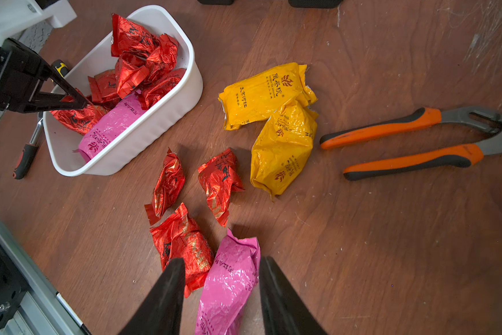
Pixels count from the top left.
**If I wanted my jaws lined up with the red tea bag at column 79, row 120, how far would I slide sideways (cm)? A rough figure will do. Leave out the unit. Count right as positive.**
-23

